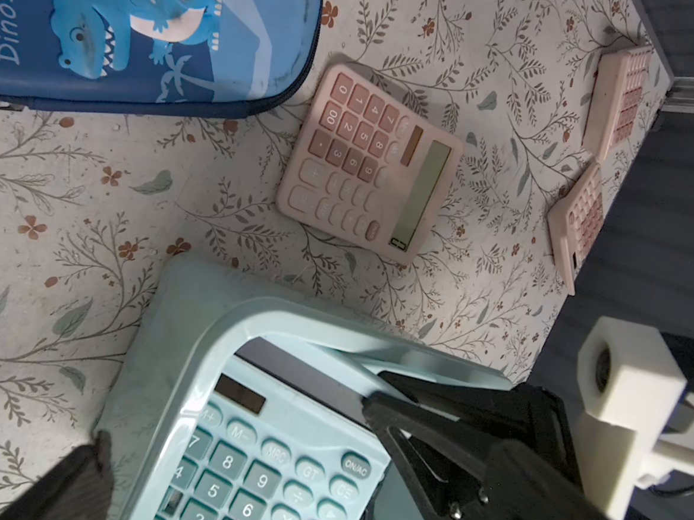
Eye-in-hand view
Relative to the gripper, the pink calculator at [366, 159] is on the right.
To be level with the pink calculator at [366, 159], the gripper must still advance 26 cm.
